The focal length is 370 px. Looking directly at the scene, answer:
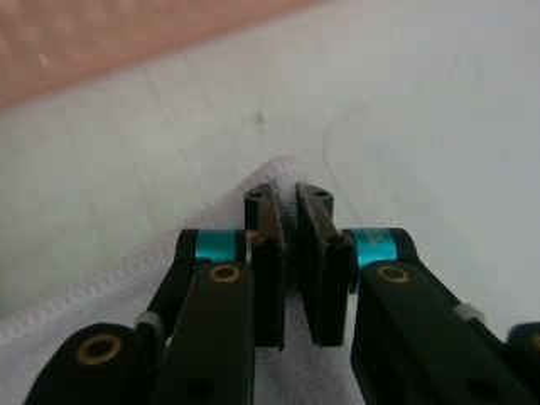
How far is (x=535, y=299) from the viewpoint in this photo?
0.149 m

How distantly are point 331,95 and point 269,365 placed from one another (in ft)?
0.442

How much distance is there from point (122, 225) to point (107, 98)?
0.075 metres

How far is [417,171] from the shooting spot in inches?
6.81

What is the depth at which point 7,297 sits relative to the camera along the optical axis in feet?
0.474

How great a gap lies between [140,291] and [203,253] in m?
0.057

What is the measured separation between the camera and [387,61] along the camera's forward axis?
0.201m

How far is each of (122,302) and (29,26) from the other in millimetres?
127

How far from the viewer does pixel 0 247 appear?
0.153 m

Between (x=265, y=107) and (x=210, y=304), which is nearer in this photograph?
(x=210, y=304)

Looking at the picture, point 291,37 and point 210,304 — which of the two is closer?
point 210,304

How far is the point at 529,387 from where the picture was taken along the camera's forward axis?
5.3cm

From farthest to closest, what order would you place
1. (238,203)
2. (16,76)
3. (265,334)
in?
(16,76) > (238,203) > (265,334)

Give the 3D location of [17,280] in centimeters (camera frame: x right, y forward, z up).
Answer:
(-10.6, 14.8, -3.3)

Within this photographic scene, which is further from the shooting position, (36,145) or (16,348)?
(36,145)

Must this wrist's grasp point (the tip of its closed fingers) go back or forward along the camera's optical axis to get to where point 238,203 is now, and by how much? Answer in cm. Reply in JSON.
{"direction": "forward", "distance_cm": 3.5}

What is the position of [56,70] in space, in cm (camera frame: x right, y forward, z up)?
(-10.7, 17.6, 6.6)

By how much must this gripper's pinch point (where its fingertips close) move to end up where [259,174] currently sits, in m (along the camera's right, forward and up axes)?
(-0.006, 0.026, 0.017)

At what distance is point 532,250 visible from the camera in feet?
0.517

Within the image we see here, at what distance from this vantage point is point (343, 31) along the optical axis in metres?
0.211

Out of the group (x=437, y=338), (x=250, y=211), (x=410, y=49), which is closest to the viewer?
(x=437, y=338)

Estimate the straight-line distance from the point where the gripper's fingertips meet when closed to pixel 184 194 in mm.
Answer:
68

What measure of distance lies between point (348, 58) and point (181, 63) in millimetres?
92

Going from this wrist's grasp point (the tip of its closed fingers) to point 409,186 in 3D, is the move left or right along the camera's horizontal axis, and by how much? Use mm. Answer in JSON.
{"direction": "right", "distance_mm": 61}

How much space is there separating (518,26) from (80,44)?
0.236m

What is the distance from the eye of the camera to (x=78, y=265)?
15.1cm

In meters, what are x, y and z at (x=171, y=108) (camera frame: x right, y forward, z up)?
(-0.051, 0.187, 0.048)
